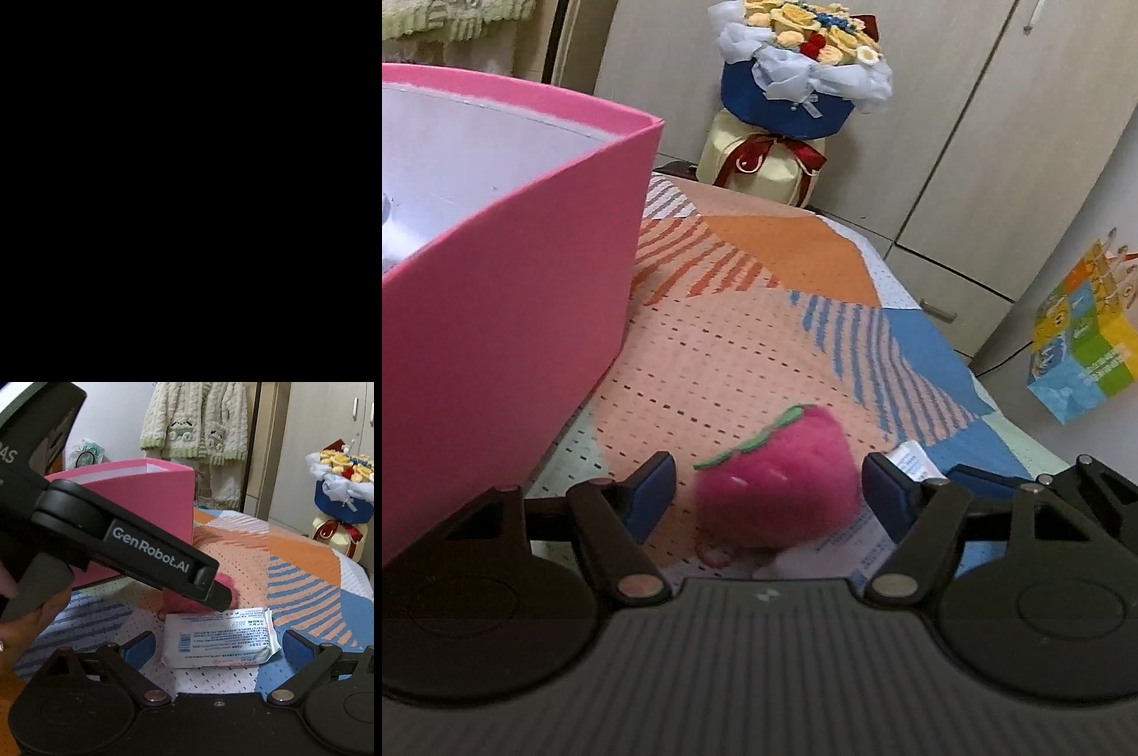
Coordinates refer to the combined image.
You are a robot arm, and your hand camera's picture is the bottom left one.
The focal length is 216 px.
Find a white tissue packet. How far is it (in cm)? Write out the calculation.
Location: (220, 635)
Endpoints: (163, 643), (276, 634)
Apparent span = sqrt((276 - 163)^2 + (643 - 634)^2) = 113 px
True span: about 8.2 cm
Depth = focal length * true span / apparent span = 216 * 8.2 / 113 = 15.7 cm
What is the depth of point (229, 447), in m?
0.938
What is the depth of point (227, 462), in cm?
102.9
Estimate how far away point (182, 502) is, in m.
0.220
